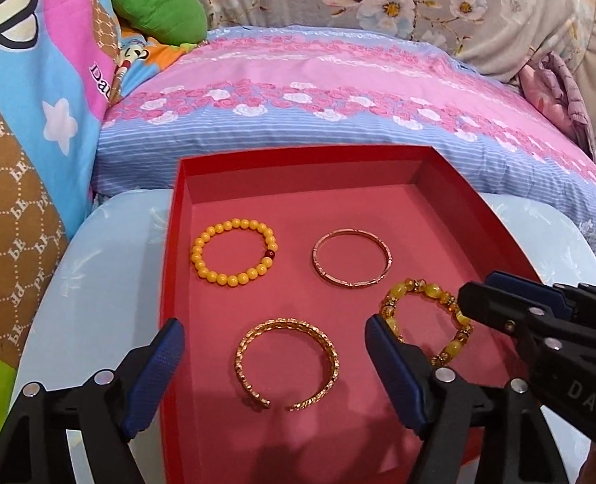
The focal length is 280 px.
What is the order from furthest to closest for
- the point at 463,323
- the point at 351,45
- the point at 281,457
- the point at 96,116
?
1. the point at 351,45
2. the point at 96,116
3. the point at 463,323
4. the point at 281,457

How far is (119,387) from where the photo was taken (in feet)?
0.206

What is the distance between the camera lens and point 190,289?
0.183 metres

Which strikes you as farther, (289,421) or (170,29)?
(170,29)

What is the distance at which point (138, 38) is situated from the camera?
435 mm

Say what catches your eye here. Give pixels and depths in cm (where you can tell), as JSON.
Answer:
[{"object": "green cushion", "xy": [155, 5]}, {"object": "orange bead bracelet", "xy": [234, 252]}, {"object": "amber bead bracelet", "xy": [427, 297]}, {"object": "gold cuff bangle", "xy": [286, 364]}, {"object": "thin rose-gold bangle", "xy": [351, 258]}, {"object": "red tray", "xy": [176, 238], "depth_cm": 16.9}]

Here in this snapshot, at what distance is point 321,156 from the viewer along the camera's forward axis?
0.774 ft

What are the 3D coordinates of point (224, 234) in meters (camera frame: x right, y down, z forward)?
(-0.058, -0.006, 0.219)

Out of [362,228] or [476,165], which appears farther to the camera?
[476,165]

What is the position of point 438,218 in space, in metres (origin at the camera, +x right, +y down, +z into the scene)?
(0.138, -0.023, 0.252)

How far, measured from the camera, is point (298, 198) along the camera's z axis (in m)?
0.253

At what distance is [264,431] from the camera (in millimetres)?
128

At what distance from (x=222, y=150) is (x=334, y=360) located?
233 millimetres

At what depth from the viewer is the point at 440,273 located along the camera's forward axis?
0.209 m

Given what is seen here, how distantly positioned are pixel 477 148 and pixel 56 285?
484 mm

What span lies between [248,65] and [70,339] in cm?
49.9

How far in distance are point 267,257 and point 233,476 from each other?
0.146 meters

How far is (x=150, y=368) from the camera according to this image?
76mm
